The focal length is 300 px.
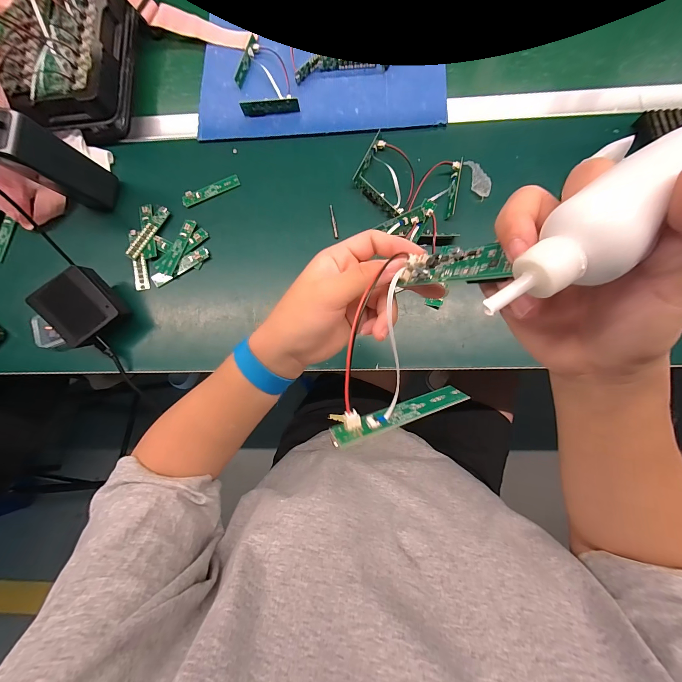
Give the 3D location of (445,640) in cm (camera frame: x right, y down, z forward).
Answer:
(6.5, 18.8, 18.7)

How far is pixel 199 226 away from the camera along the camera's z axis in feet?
1.373

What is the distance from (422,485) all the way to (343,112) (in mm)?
511

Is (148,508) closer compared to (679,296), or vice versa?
(679,296)

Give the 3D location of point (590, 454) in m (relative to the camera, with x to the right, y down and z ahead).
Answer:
(0.168, 0.076, 0.200)

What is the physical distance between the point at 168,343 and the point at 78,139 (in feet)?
1.101

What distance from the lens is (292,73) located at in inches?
17.16

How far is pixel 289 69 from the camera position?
43.6cm

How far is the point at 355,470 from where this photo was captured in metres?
0.330

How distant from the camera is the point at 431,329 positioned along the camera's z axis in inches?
14.97

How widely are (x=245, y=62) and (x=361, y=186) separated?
10.40 inches

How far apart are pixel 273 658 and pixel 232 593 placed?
40 mm

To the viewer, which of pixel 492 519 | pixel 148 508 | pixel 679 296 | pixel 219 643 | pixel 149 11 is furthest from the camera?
pixel 149 11

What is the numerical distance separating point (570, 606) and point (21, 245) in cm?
75.2

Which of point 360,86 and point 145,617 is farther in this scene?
point 360,86

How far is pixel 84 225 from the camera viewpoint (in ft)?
1.431

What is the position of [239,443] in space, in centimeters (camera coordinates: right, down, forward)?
(-9.8, 9.9, 28.6)

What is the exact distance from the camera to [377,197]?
399 millimetres

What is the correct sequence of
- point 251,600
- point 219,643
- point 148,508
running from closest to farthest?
point 219,643 → point 251,600 → point 148,508

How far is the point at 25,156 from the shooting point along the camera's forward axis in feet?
1.052

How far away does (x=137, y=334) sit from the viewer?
0.408 meters

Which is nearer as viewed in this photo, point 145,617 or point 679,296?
point 679,296

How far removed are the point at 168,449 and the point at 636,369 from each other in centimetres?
33.0
